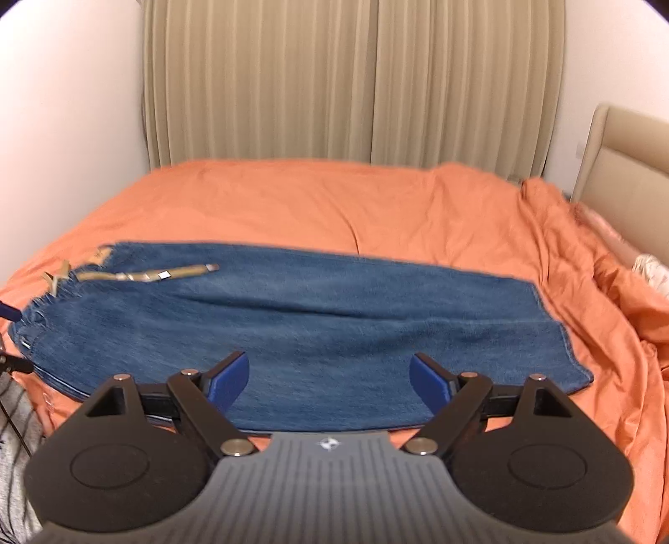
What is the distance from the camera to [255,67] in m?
1.26

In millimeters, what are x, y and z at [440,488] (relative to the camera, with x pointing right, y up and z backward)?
(18, -35, -44)

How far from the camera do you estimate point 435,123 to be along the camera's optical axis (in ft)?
4.77

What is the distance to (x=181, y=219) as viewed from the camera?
0.68 m

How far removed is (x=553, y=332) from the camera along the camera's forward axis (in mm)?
401

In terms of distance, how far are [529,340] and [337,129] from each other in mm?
1447

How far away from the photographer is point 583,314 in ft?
1.36

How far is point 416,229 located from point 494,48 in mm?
1347

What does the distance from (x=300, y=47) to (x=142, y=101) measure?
0.95 meters

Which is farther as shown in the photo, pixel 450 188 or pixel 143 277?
pixel 450 188

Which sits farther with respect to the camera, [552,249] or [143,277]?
[552,249]

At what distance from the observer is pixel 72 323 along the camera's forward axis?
33.7cm

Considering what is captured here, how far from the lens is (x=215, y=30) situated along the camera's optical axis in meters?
1.10

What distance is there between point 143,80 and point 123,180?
0.60 m

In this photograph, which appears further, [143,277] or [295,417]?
[143,277]

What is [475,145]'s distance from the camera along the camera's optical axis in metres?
1.48

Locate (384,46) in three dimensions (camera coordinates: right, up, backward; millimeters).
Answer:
(227, 1195, -1213)
